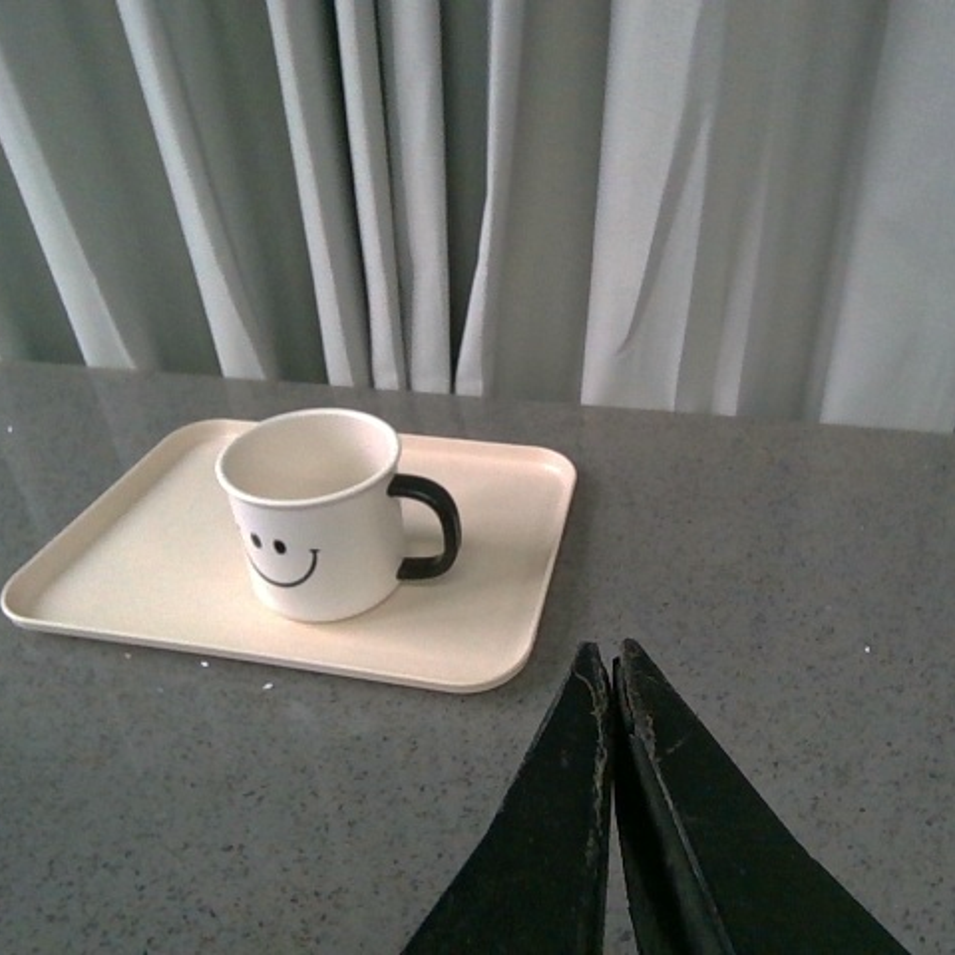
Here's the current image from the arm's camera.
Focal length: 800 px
[request] What gripper opening do I need for the mug?
[reply] The true width of the mug is 9.6 centimetres.
[request] What distance is the mug from the camera at?
[reply] From the look of it, the mug is 38.6 centimetres from the camera.
[request] depth of the plate
[reply] In camera coordinates, the plate has a depth of 48.6 centimetres.
